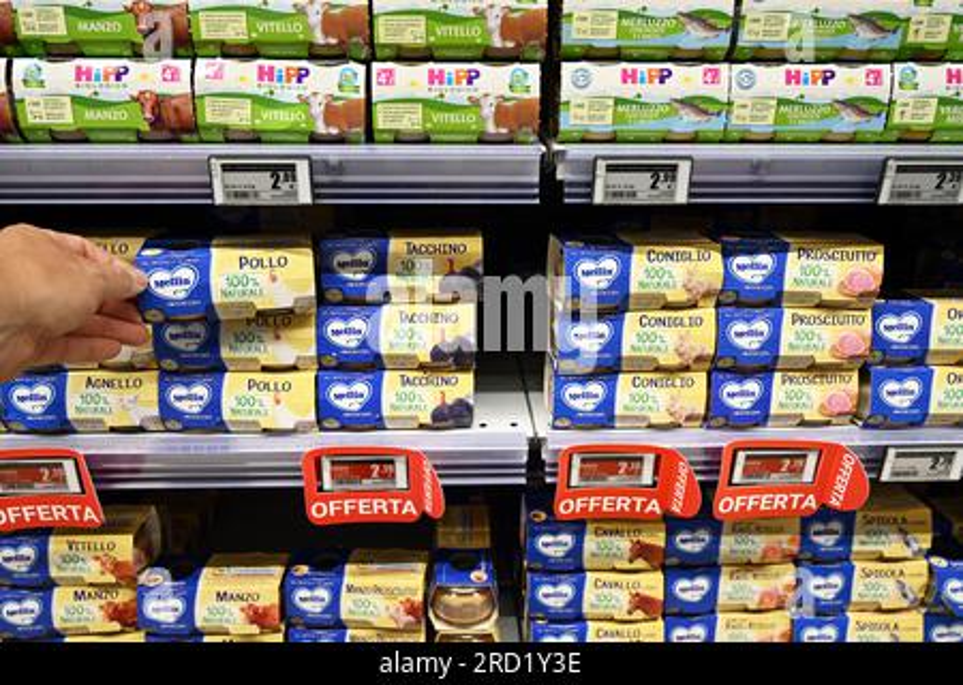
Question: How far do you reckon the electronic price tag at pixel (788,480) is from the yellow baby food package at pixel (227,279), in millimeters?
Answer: 488 millimetres.

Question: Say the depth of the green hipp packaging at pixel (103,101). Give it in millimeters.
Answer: 860 millimetres.

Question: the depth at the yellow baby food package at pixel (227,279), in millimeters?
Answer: 885 millimetres.

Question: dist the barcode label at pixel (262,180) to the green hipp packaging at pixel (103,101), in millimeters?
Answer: 137 millimetres.

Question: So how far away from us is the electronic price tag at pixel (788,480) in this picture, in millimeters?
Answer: 947 millimetres.

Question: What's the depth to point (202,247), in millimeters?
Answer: 893 millimetres.

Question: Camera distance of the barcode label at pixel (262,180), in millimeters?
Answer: 850 millimetres.

